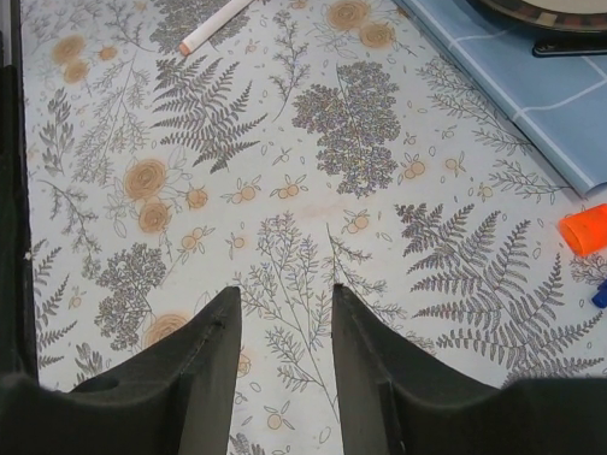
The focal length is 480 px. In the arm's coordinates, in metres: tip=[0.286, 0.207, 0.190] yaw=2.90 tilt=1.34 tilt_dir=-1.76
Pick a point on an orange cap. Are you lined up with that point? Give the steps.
Orange cap: pixel (594, 229)
Where the gripper would land if lowered straight down: (347, 386)
Offset right in the picture ≈ 0.161 m
Offset up in the picture ≈ 0.086 m
Picture right, in the arm's axes = (cos(yaw), sin(yaw)) = (cos(2.90), sin(2.90)) = (-0.971, 0.239)
Picture up, in the arm's axes = (-sin(yaw), cos(yaw)) = (-0.239, -0.971)
Move = offset right · picture right + offset up · picture up = 0.161 · (-0.971, 0.239) + 0.086 · (-0.239, -0.971) = (-0.177, -0.045) m
Goal = tip + move = (0.286, 0.207) + (-0.177, -0.045) = (0.109, 0.162) m
Distance to move = √((-0.177)² + (-0.045)²) = 0.183 m
Lined up (within 0.02 m)? 0.183 ≥ 0.02, so no
